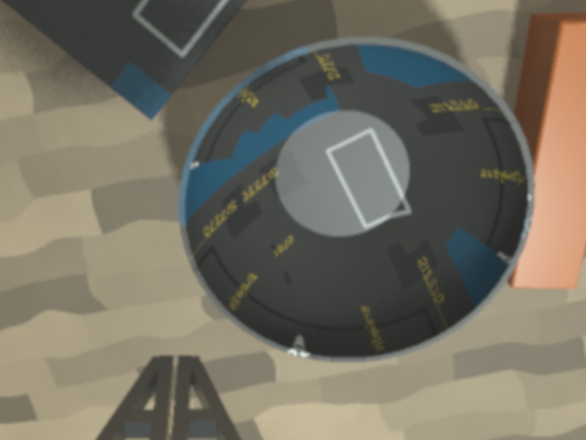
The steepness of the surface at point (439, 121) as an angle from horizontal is 49 degrees.
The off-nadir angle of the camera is 24 degrees.
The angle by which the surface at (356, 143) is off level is 0 degrees.
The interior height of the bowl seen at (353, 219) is 0.044 metres.
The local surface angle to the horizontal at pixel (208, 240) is 63 degrees.
